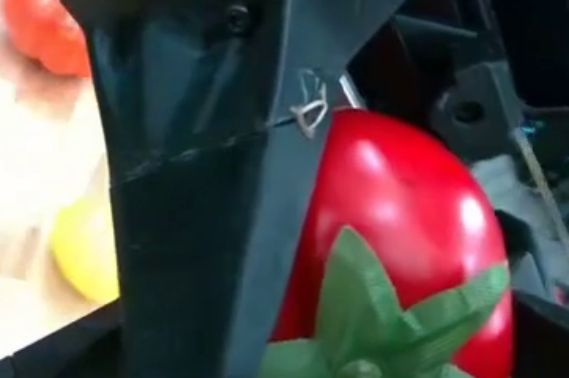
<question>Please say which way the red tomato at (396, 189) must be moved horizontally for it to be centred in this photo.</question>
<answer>Left</answer>
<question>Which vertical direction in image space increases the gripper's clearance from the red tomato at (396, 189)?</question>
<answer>Down</answer>
